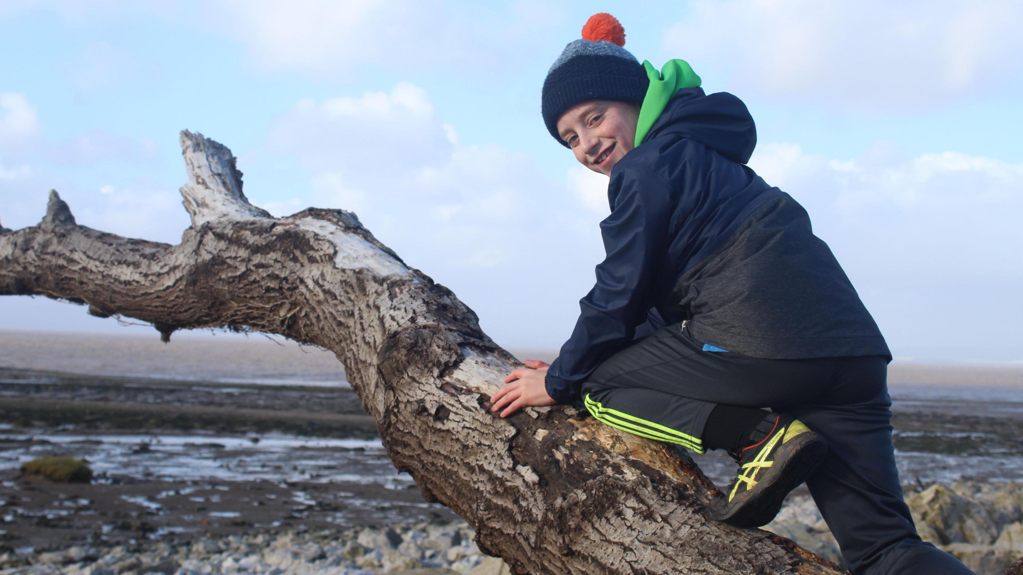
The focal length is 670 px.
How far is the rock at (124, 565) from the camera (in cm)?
550.8
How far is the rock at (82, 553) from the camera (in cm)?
585.2
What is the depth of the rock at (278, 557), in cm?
593.8
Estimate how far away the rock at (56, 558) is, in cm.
562.9
